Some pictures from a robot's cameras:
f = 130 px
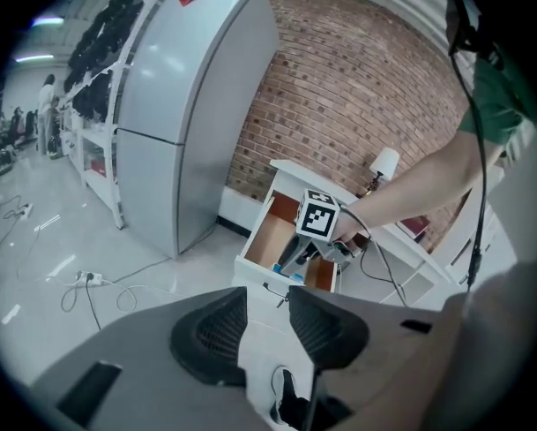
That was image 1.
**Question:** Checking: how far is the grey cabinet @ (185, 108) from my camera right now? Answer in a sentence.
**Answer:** The distance between the camera and the grey cabinet @ (185, 108) comes out to 32.8 centimeters.

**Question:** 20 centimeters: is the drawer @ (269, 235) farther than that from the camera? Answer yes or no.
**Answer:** yes

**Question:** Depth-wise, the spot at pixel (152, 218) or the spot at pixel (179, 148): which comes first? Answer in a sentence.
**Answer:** The spot at pixel (152, 218) and the spot at pixel (179, 148) differ in depth, and the closer of them is the spot at pixel (179, 148).

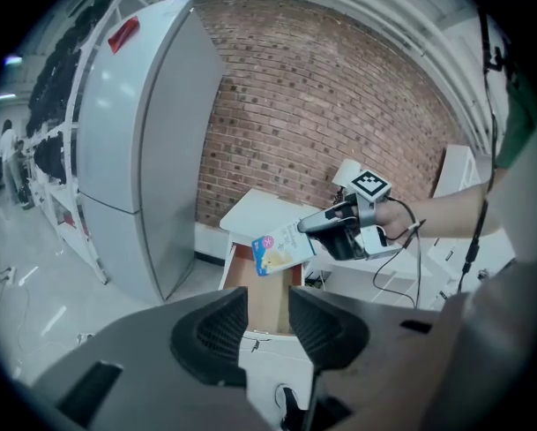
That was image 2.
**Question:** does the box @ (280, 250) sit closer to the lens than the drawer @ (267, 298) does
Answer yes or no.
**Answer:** yes

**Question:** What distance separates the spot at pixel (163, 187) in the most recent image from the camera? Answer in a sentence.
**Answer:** The z-distance from the camera to the spot at pixel (163, 187) in the most recent image is 50.0 centimeters.

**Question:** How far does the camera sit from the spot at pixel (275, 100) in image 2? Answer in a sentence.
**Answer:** Relative to the camera, the spot at pixel (275, 100) in image 2 sits at a depth of 69.7 centimeters.

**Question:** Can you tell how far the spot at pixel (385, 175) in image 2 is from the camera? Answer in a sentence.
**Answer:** Relative to the camera, the spot at pixel (385, 175) in image 2 sits at a depth of 85.0 centimeters.

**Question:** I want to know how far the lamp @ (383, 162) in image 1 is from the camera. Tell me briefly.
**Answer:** The lamp @ (383, 162) in image 1 sits 62.5 centimeters from the camera.

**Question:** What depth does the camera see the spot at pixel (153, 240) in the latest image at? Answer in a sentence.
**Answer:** The depth at the spot at pixel (153, 240) in the latest image is 50.2 centimeters.

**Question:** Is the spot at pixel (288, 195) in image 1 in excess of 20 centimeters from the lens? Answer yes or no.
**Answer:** yes

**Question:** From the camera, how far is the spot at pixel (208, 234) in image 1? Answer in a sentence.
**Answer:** The camera is separated from the spot at pixel (208, 234) in image 1 by 103.1 centimeters.

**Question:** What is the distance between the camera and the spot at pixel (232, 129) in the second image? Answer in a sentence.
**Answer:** Along the camera's viewing axis, the spot at pixel (232, 129) in the second image is 77.3 centimeters out.

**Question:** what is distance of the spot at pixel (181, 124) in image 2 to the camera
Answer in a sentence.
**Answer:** The distance between the camera and the spot at pixel (181, 124) in image 2 comes out to 46.6 centimeters.

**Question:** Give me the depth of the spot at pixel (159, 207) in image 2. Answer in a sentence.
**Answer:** The camera is separated from the spot at pixel (159, 207) in image 2 by 50.4 centimeters.

